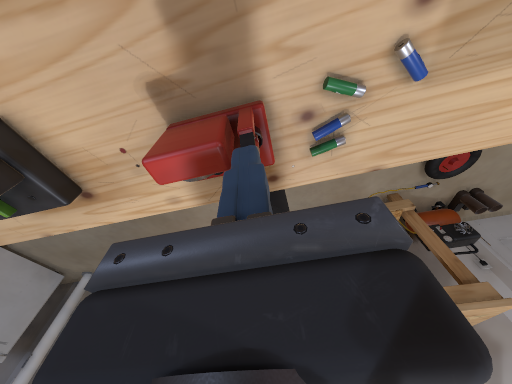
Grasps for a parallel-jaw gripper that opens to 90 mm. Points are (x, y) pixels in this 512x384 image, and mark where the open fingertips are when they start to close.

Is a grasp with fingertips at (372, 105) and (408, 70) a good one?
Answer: No

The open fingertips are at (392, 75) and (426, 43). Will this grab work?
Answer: Yes

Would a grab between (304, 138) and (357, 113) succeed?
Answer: Yes

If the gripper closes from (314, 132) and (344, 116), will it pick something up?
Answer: No

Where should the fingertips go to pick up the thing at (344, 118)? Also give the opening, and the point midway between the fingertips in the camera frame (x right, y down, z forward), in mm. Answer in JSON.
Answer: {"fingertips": [[298, 138], [362, 111]], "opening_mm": 88, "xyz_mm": [102, -92, 252]}

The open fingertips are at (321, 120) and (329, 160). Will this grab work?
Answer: No

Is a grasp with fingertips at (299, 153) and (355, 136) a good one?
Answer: Yes

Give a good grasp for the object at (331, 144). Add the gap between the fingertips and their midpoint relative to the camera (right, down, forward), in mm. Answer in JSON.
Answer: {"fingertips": [[298, 155], [356, 131]], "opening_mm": 85, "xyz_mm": [104, -72, 270]}

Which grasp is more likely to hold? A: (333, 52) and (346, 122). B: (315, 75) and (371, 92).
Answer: B

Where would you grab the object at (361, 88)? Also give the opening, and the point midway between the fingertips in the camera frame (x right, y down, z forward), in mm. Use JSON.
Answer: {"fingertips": [[335, 102], [351, 68]], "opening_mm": 37, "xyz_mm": [105, -128, 220]}

